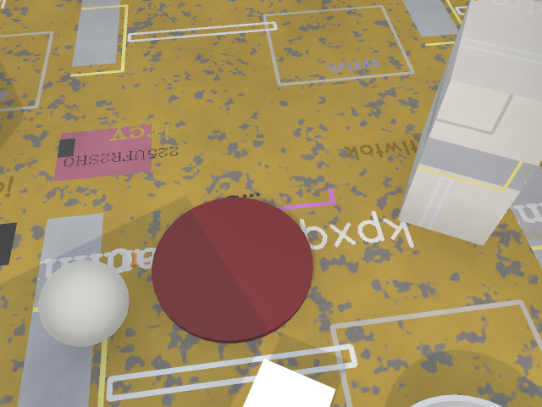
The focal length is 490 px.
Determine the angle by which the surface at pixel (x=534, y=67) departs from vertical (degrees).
90

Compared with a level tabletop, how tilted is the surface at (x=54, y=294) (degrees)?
24

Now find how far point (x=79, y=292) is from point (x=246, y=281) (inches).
3

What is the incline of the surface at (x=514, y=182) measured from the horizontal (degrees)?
90

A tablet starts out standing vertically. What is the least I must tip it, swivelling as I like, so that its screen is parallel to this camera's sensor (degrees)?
54

